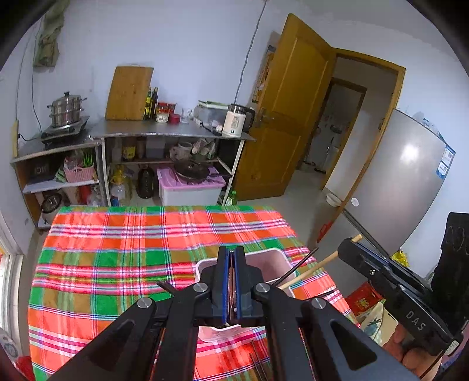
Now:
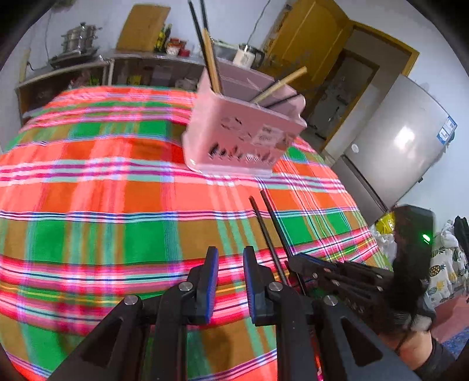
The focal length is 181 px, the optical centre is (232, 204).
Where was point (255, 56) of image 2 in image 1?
[245, 115]
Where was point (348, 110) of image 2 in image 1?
[343, 142]
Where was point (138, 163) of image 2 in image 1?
hidden
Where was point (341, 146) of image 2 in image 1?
[342, 182]
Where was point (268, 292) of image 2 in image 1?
on the gripper
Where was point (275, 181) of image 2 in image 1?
hidden
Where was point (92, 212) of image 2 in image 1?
out of view
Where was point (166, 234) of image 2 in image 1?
out of view
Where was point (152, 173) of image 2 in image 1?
hidden
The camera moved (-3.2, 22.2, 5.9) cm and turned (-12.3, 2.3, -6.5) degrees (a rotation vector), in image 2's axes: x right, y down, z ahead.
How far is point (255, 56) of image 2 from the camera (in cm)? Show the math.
Same point in image 1: (245, 115)
Lens distortion: too large to triangulate
Depth by eye ≈ 99.6 cm
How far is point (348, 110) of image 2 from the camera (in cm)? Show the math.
Same point in image 1: (343, 142)
Lens distortion: too large to triangulate
Depth by eye ≈ 221.7 cm
